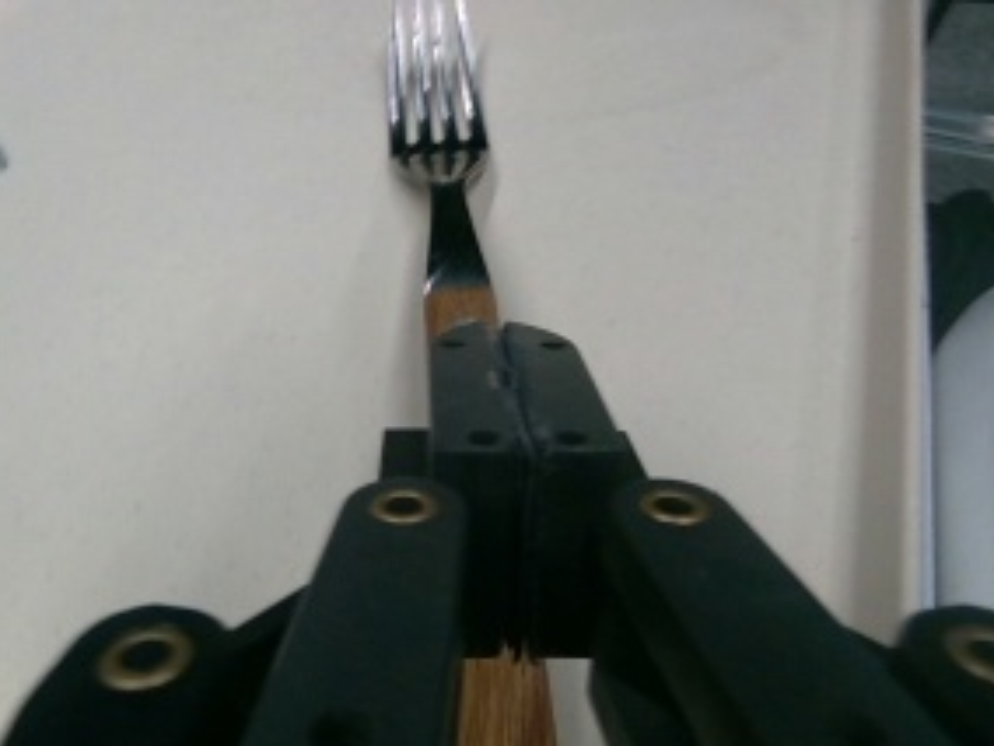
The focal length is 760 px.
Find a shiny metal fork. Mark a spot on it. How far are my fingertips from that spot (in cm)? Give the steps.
Where the fingertips would meet: at (512, 434), depth ≈ 11.2 cm
Shiny metal fork: at (435, 120), depth ≈ 18.7 cm
Forward = object depth − fingertip depth = 18.7 − 11.2 = 7.5 cm
Right of the fingertips ≈ -1.2 cm
Down from the fingertips ≈ -7.6 cm
Straight-line distance = √(forward² + right² + down²) = √(7.5² + (-1.2)² + (-7.6)²) = 10.7 cm
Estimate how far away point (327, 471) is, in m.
0.142
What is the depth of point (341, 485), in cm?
14.0
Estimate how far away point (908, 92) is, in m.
0.187
